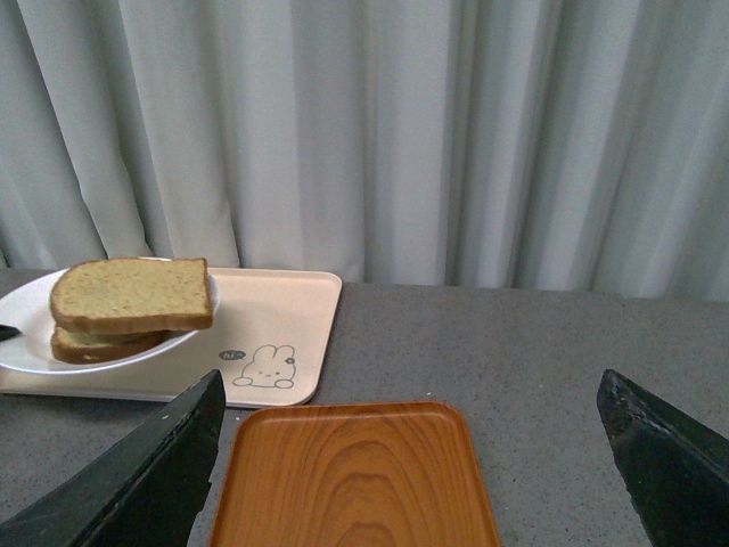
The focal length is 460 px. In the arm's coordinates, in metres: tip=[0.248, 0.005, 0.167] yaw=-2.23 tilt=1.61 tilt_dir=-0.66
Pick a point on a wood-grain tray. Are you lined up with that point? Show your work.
Wood-grain tray: at (354, 480)
Where the gripper would land, going straight down: below the image
Offset right in the image ≈ -0.026 m
Offset up in the image ≈ 0.189 m
Image right, in the arm's axes = (cos(yaw), sin(yaw)) = (cos(-2.23), sin(-2.23)) = (-0.612, -0.790)
Image up, in the arm's axes = (-sin(yaw), cos(yaw)) = (0.790, -0.612)
Move = offset right * image right + offset up * image up = -0.026 * (-0.612, -0.790) + 0.189 * (0.790, -0.612) = (0.165, -0.095) m
New position = tip + move = (0.248, 0.005) + (0.165, -0.095) = (0.413, -0.090) m
Distance to move = sqrt(0.165^2 + (-0.095)^2) = 0.190 m
Lined up (within 0.02 m)? 0.190 >= 0.02, so no
